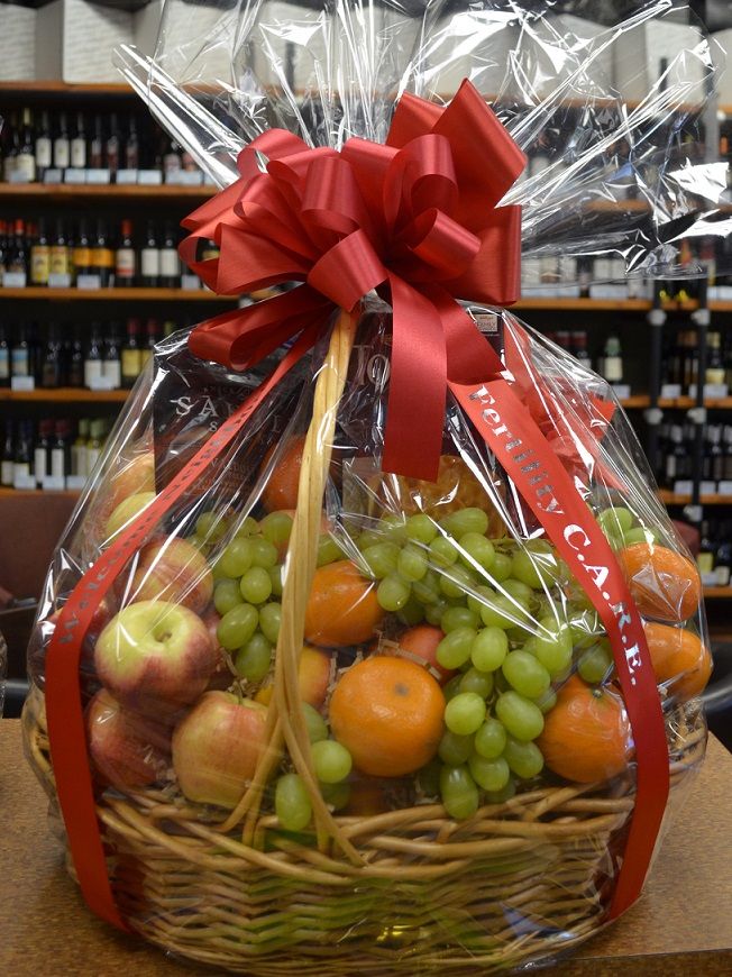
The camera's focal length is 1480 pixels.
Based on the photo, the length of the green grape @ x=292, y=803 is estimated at 3.4 centimetres.
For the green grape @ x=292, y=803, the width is 2.1 centimetres.
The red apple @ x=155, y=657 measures 7.8 centimetres across.
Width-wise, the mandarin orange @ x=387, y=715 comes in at 7.1 centimetres.
